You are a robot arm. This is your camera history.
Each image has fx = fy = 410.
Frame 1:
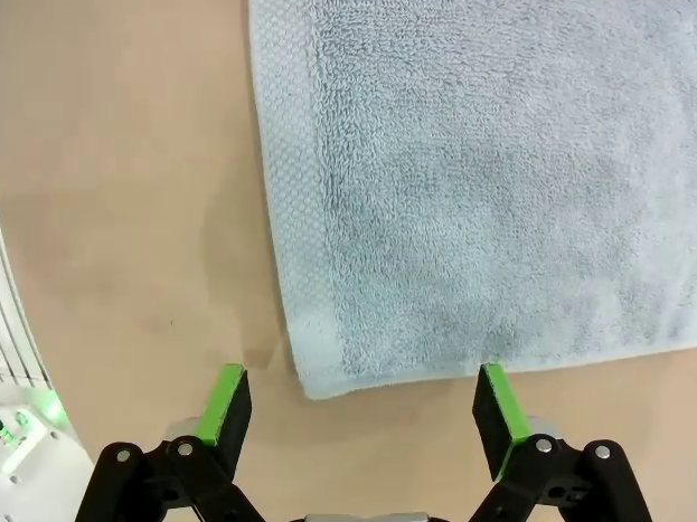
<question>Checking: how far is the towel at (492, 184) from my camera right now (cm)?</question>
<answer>13.1 cm</answer>
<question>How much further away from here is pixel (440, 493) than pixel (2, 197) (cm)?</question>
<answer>5.9 cm</answer>
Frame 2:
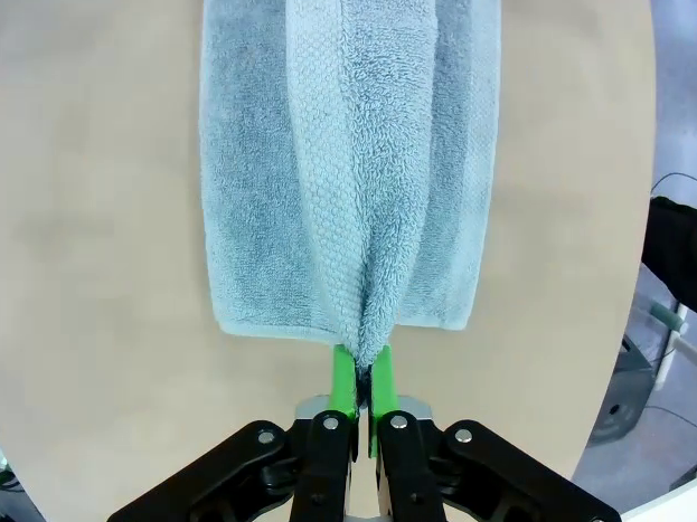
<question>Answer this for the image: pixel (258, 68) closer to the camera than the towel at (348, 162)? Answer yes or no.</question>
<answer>No</answer>
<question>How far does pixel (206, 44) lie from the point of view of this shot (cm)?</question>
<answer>18.5 cm</answer>
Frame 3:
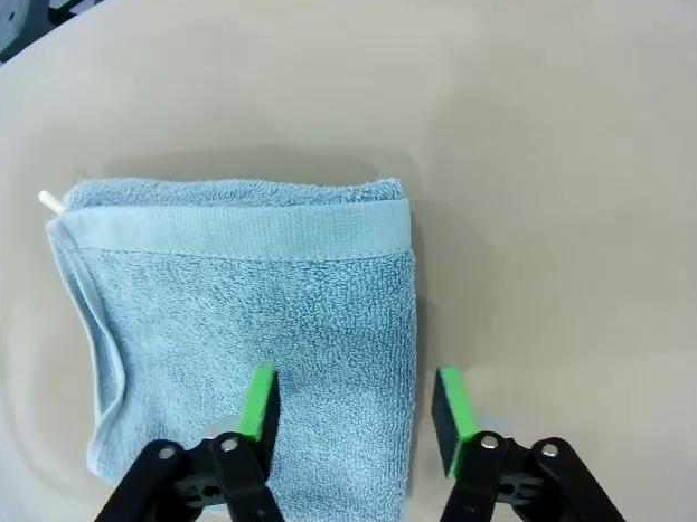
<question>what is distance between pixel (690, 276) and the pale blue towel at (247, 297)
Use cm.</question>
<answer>18.8 cm</answer>
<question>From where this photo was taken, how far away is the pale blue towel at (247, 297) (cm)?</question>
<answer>14.4 cm</answer>
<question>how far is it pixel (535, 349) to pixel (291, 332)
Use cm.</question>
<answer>10.1 cm</answer>
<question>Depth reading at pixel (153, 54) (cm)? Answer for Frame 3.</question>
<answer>17.6 cm</answer>
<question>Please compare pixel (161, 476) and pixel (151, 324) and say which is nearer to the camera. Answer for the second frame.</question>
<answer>Pixel (151, 324)</answer>
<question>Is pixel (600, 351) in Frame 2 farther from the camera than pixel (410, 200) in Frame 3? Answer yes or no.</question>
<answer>Yes</answer>
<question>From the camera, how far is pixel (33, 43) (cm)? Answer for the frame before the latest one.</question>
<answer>18.0 cm</answer>
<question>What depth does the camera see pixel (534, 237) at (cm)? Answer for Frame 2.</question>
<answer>24.1 cm</answer>
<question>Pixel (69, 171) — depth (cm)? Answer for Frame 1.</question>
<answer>12.6 cm</answer>
